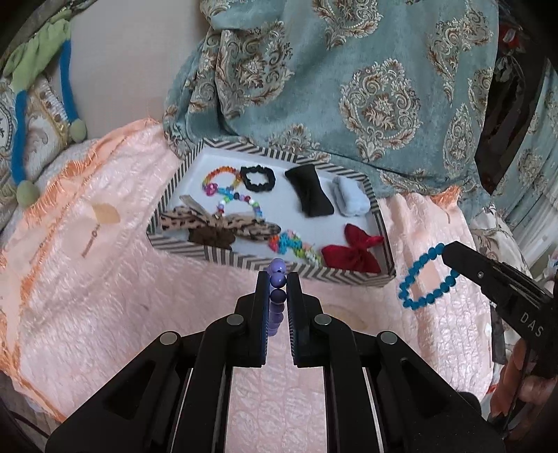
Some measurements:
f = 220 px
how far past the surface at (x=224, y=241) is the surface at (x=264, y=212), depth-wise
Around 7 centimeters.

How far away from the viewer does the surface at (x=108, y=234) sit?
Around 25 centimeters.

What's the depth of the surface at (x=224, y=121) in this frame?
Around 41 centimeters.

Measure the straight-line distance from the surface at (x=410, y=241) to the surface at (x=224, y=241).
Around 31 centimeters.

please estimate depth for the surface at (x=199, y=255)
Around 25 centimeters.

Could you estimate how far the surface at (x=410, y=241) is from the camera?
Around 33 centimeters.

